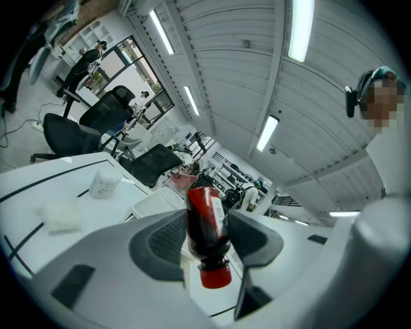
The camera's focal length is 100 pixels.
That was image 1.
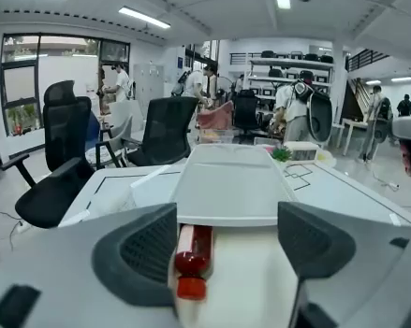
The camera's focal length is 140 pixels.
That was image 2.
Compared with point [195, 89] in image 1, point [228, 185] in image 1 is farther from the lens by 0.83 m.
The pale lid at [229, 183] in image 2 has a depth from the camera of 0.25 m.
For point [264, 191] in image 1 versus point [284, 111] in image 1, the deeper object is point [264, 191] in image 1.
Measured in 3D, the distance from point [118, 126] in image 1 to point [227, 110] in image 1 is 2.68 m.
